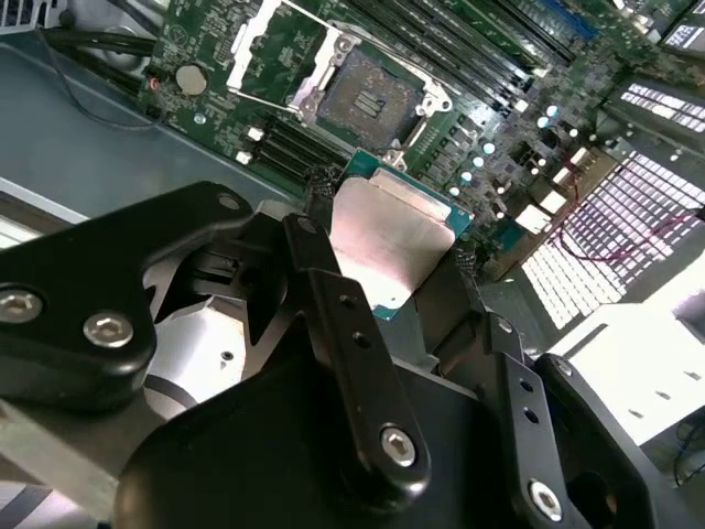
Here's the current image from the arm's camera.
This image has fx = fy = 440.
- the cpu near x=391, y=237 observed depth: 14.3cm
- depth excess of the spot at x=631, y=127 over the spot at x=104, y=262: 22.2cm
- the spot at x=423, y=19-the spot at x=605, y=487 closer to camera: the spot at x=605, y=487
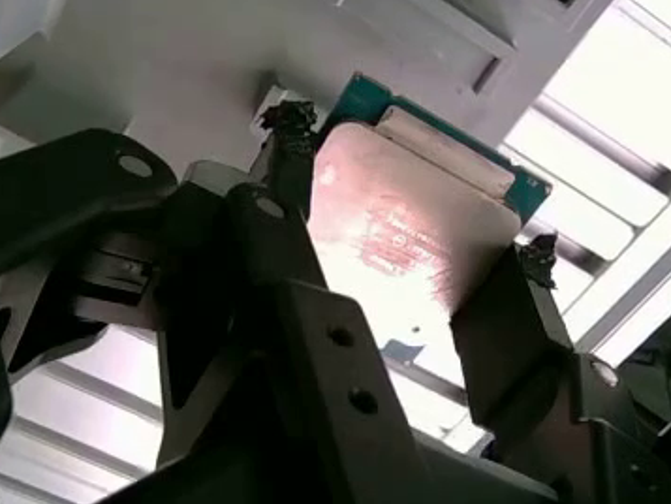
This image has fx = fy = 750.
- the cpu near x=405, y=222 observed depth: 14.4cm
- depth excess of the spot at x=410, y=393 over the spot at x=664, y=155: 6.0cm
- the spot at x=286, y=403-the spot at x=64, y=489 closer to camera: the spot at x=286, y=403
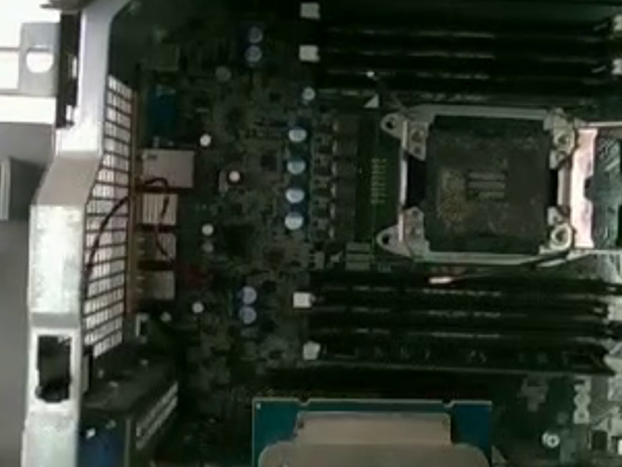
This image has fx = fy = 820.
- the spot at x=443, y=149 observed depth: 39.1cm
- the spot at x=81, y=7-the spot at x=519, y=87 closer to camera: the spot at x=81, y=7
